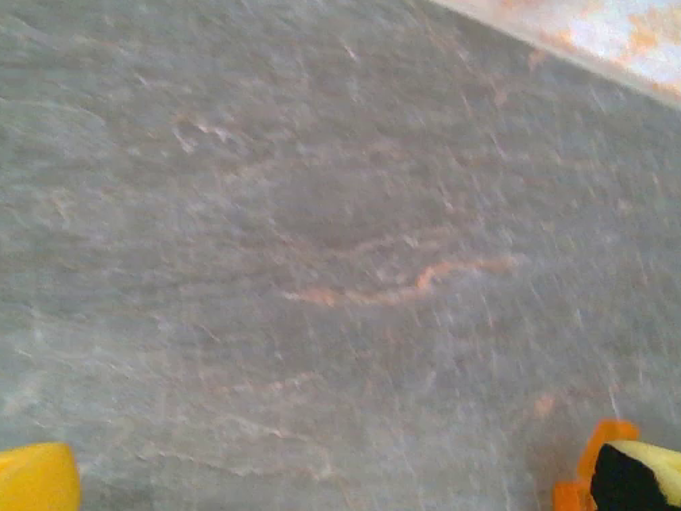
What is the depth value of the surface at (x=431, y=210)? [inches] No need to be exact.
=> The distance between the lens and the surface at (x=431, y=210) is 15 inches.
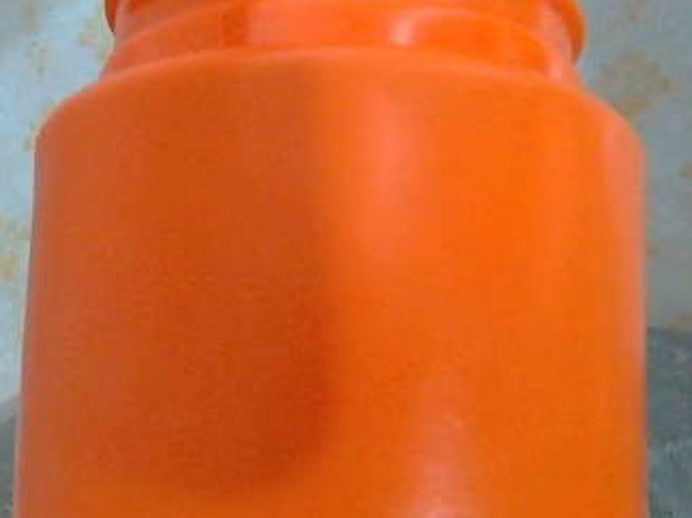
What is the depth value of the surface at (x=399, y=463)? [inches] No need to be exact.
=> The distance between the lens and the surface at (x=399, y=463) is 2 inches.
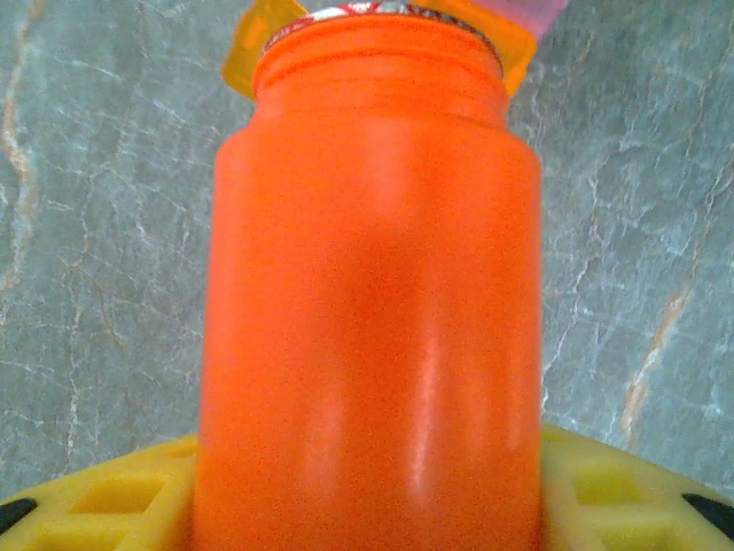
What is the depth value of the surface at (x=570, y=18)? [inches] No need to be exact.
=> The distance between the lens and the surface at (x=570, y=18) is 6 inches.
